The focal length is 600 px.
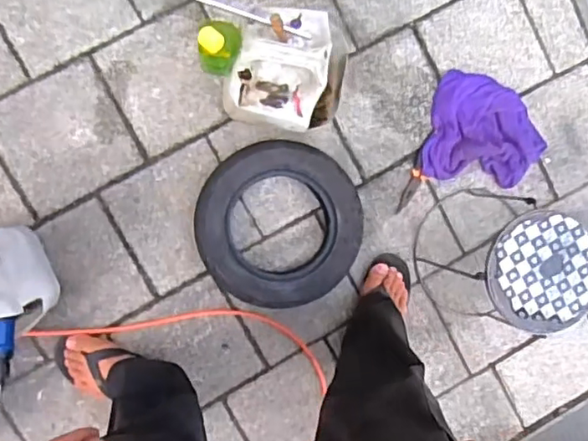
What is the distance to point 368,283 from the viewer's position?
1.27 m

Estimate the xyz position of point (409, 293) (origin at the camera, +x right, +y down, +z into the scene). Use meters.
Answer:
(0.246, 0.155, 1.284)

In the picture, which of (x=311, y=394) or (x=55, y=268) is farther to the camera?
(x=311, y=394)

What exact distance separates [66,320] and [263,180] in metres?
0.48

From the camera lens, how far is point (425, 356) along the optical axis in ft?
4.38

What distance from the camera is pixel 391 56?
1262 millimetres

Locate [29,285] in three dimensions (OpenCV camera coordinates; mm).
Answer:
(-458, 113, 1028)

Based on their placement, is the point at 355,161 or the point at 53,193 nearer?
the point at 53,193

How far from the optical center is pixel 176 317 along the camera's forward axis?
4.023 feet

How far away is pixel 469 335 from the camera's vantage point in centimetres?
135.1

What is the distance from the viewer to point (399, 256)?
128.6 cm

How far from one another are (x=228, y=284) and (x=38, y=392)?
434 millimetres

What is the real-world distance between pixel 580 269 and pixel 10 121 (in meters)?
1.10

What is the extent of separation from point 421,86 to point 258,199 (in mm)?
422

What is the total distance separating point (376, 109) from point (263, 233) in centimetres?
35.4

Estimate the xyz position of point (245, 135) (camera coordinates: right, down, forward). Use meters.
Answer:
(-0.100, -0.173, 1.228)

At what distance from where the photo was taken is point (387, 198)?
50.81 inches

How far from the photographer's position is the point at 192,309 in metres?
1.23

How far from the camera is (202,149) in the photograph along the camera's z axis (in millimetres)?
1209

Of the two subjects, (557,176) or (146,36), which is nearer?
(146,36)

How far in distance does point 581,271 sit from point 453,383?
41.2 centimetres
